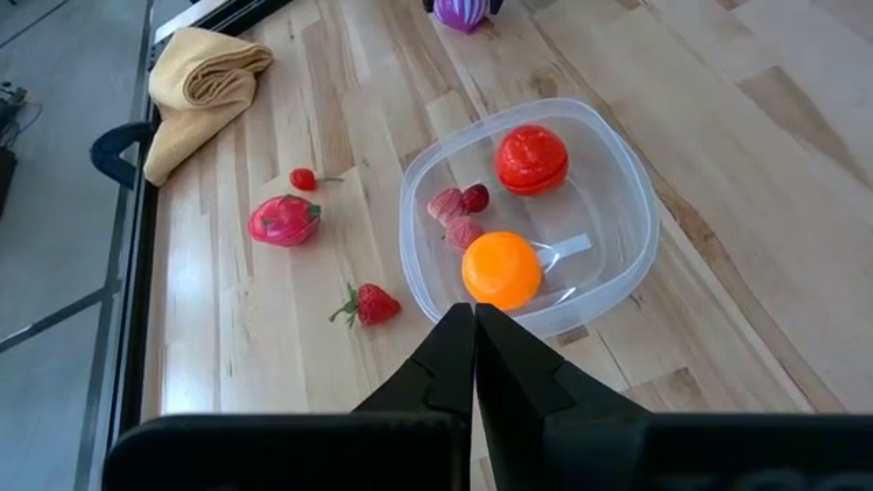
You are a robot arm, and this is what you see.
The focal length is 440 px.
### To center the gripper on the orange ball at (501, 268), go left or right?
right

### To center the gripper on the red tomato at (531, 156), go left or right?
right

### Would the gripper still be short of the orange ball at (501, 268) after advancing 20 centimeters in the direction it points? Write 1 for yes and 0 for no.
0

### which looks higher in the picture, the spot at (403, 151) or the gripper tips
the spot at (403, 151)

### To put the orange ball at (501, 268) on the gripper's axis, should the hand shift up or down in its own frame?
down

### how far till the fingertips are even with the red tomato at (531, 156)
8.5 inches

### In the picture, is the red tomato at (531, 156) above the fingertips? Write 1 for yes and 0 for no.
1

